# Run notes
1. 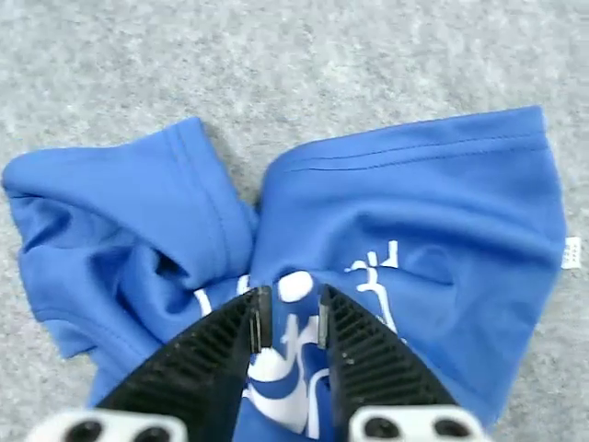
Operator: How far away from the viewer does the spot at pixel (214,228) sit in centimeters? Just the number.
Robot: 15.1
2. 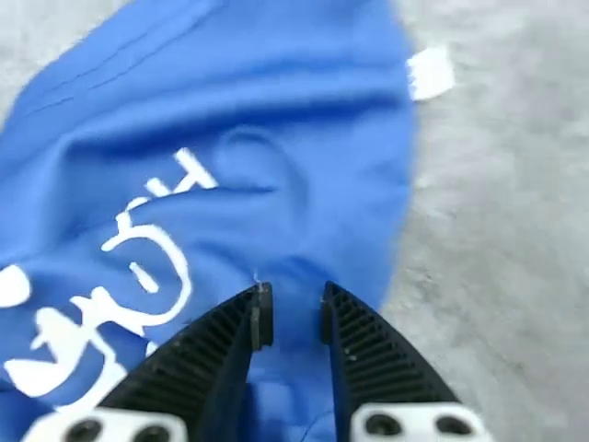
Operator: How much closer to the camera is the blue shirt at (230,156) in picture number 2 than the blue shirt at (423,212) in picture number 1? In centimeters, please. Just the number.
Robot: 3.0
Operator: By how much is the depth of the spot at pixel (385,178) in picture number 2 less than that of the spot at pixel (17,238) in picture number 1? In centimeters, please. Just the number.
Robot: 3.6
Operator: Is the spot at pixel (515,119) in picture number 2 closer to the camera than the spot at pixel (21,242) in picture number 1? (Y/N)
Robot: Y
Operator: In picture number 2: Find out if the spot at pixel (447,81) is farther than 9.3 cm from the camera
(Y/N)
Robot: Y
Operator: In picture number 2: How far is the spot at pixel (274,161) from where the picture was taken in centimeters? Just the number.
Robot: 13.3
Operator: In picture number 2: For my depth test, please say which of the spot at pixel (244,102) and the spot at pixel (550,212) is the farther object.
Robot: spot at pixel (550,212)
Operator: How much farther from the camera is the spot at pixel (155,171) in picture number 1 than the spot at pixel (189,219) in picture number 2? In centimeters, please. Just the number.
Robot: 2.7
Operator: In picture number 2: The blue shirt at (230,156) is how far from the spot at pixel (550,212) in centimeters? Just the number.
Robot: 11.6
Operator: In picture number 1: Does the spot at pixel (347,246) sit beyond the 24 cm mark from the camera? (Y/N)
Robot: N
